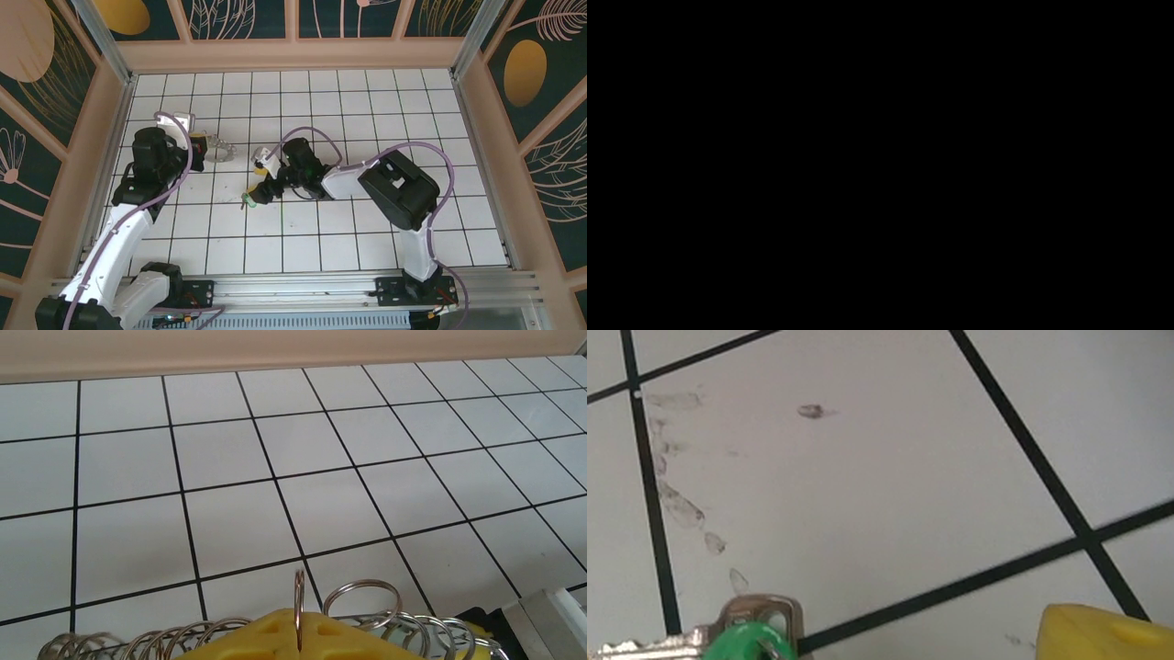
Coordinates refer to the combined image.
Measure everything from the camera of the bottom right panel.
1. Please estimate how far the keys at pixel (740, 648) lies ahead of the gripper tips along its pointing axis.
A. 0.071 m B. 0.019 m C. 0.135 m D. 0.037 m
D
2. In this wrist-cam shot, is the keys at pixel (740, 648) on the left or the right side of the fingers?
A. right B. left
B
